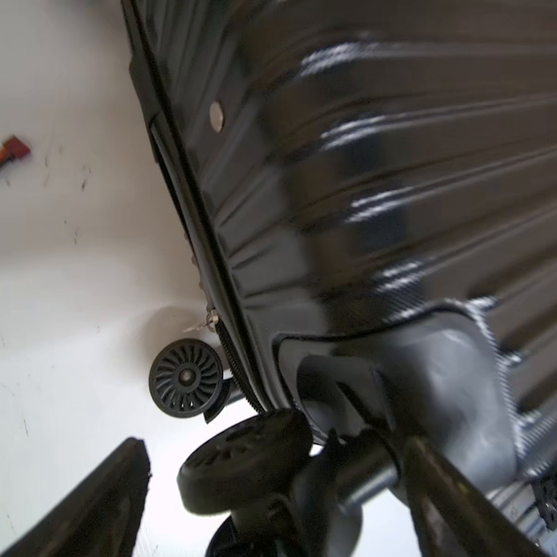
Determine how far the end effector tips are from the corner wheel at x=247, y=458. 11 mm
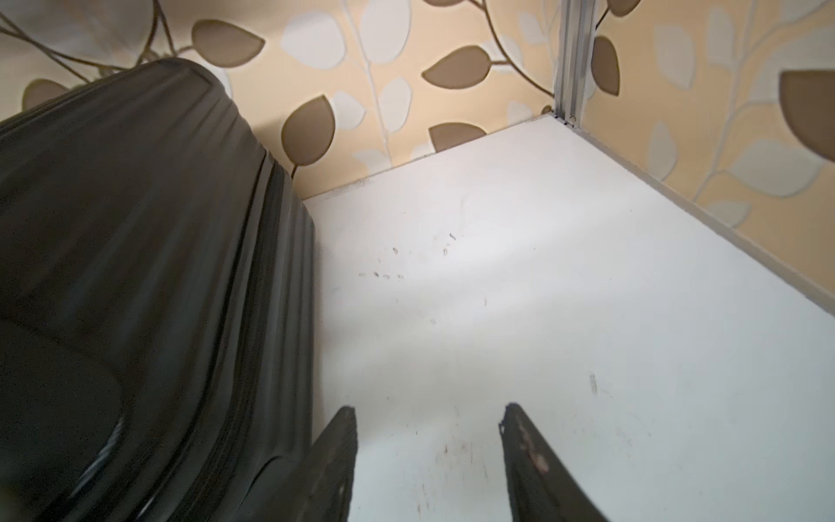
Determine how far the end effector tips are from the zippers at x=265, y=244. 223 mm
